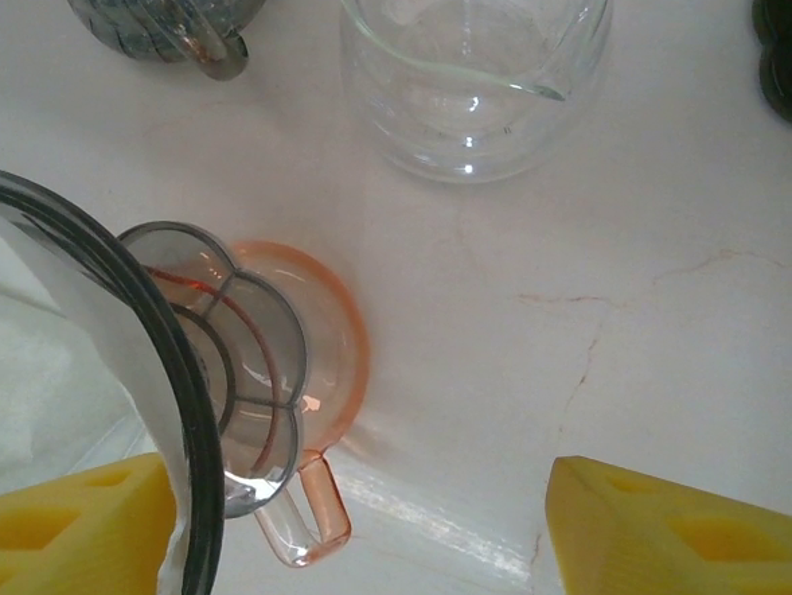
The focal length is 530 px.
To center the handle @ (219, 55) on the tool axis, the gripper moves 5.4 centimetres to the left and 6.3 centimetres up.
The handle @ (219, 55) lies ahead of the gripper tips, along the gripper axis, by 14.4 centimetres.
